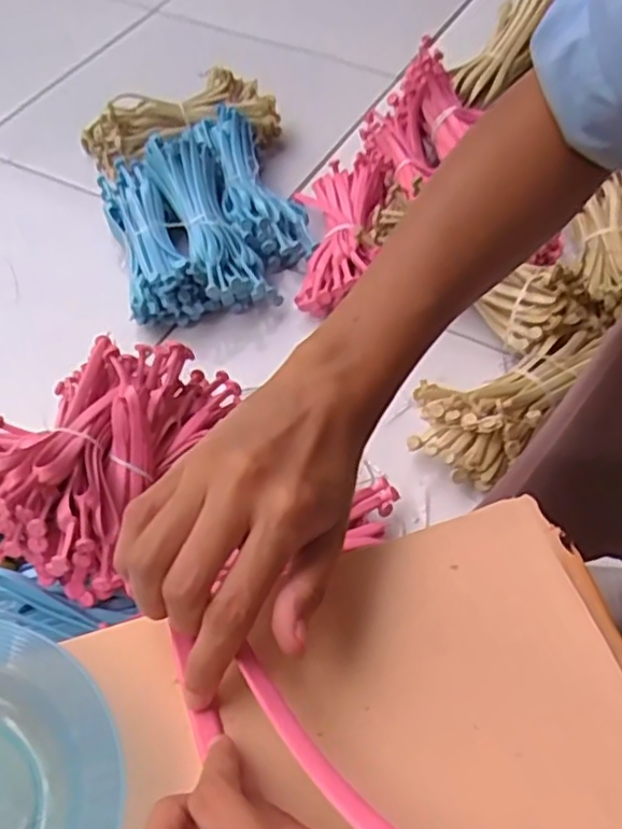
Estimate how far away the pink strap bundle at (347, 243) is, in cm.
73.9
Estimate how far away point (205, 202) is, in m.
0.706
